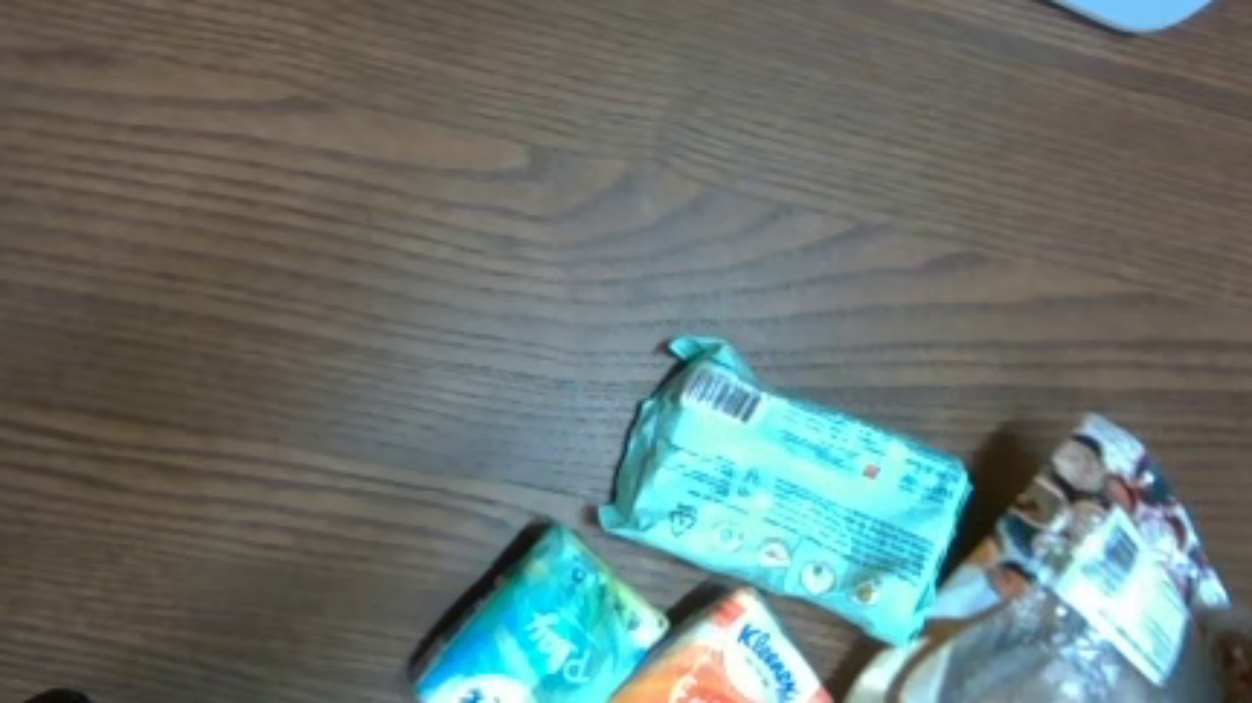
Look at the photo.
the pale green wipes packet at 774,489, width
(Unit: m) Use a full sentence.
For the pale green wipes packet at 774,489, the width is 0.066m.
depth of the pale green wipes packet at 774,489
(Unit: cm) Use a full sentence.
Measured from the camera, the pale green wipes packet at 774,489 is 33.0cm away.
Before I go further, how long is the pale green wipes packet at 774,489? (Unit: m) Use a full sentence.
The longest measurement of the pale green wipes packet at 774,489 is around 0.117m.
